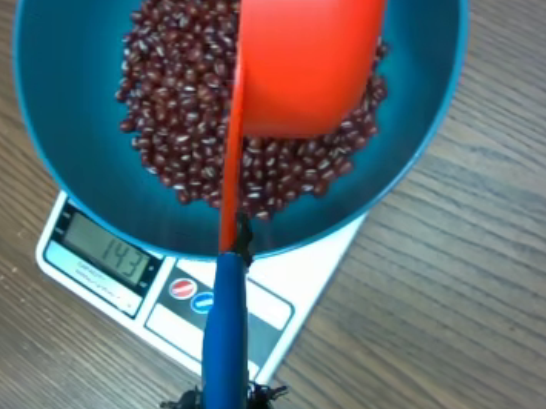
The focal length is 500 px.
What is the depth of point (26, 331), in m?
0.307
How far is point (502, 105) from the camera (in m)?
0.250
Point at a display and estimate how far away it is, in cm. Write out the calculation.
Pixel: (117, 256)
Opposite edges: (68, 228), (142, 271)
Size in pixels = sqrt((142 - 68)**2 + (271 - 228)**2) = 86 px
True size ~ 5.0 cm
Distance = focal length * true size / size in pixels = 500 * 5.0 / 86 = 29.1 cm
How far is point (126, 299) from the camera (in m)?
0.276
